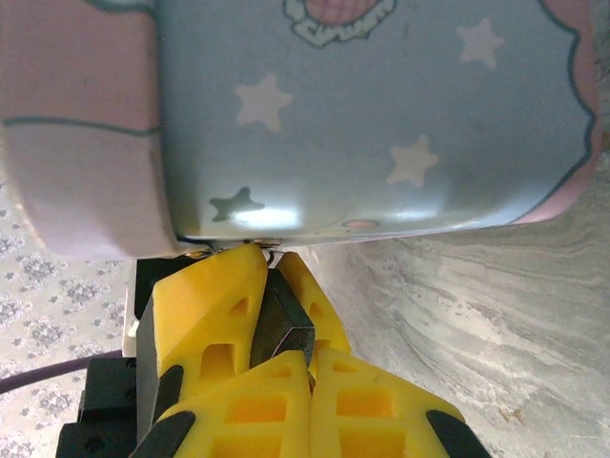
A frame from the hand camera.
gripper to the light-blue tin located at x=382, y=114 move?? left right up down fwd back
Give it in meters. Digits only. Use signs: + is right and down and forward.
[0.011, -0.063, -0.009]

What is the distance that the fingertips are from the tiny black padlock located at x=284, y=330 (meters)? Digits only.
0.012

